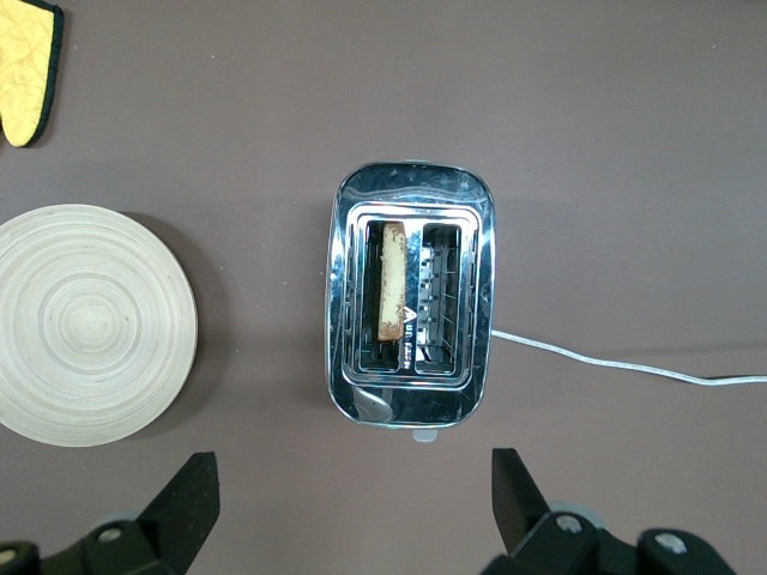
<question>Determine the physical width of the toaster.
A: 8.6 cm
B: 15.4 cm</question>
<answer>B: 15.4 cm</answer>
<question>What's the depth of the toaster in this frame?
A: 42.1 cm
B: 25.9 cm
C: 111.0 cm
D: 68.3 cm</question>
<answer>A: 42.1 cm</answer>
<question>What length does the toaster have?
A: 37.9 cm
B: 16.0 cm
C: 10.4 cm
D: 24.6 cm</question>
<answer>D: 24.6 cm</answer>
